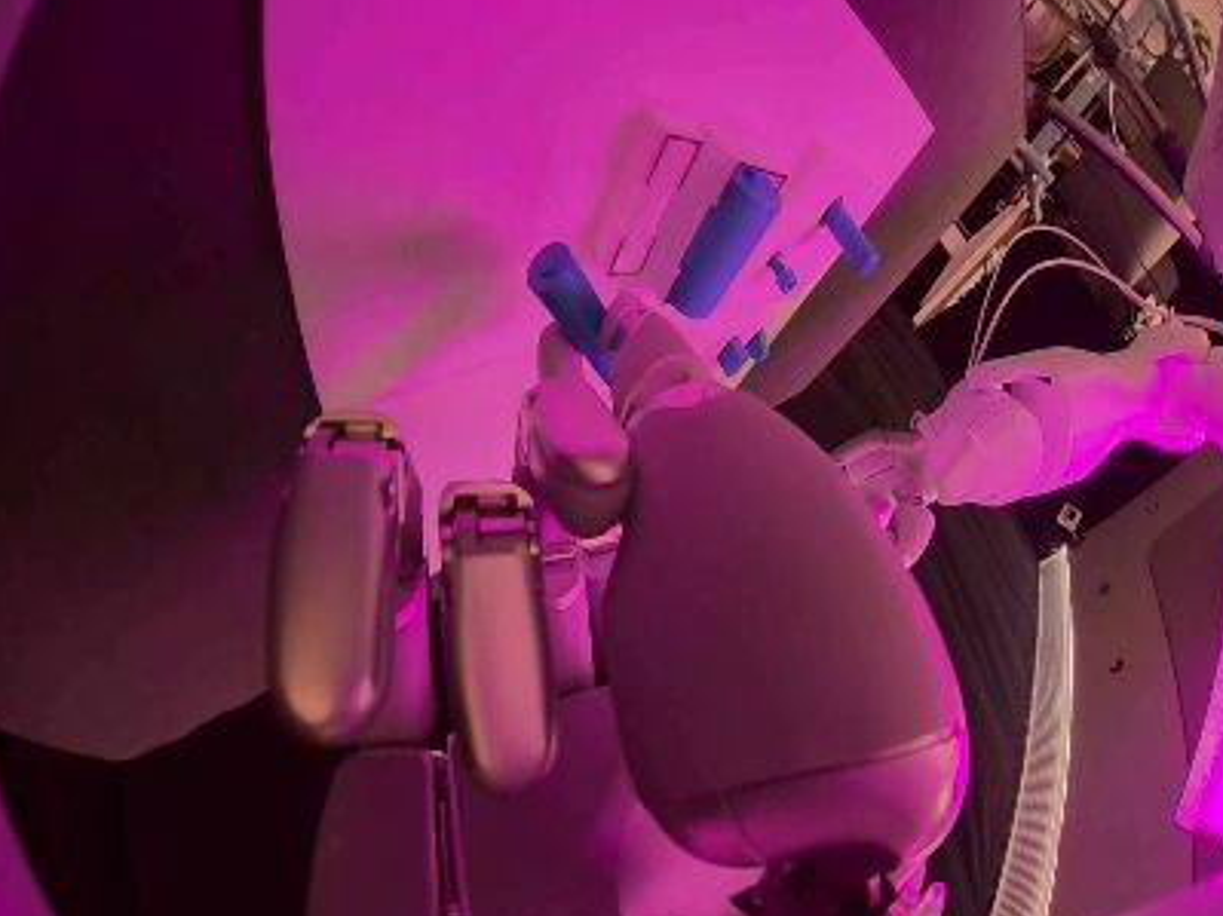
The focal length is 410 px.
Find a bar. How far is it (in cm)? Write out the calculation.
Position in the image: (724, 243)
Edge pixels: (701, 226), (747, 256)
Apparent span = sqrt((747 - 701)**2 + (256 - 226)**2) = 55 px
True span ~ 2.3 cm
Distance from the camera = focal length * true span / apparent span = 410 * 2.3 / 55 = 17.1 cm
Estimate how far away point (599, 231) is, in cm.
15.5
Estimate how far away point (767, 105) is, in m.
0.151
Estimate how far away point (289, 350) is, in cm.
10.2
